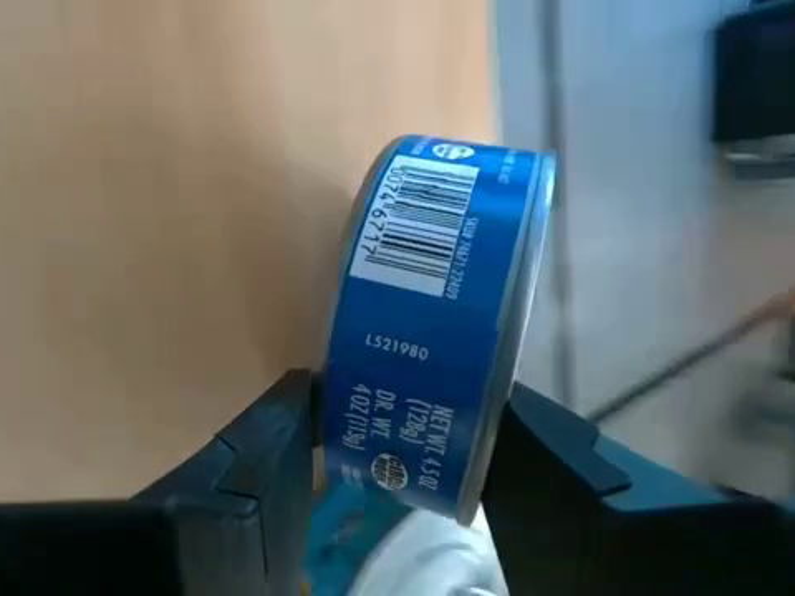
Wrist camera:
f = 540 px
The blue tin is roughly 2.9cm across.
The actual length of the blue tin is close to 6.2cm.
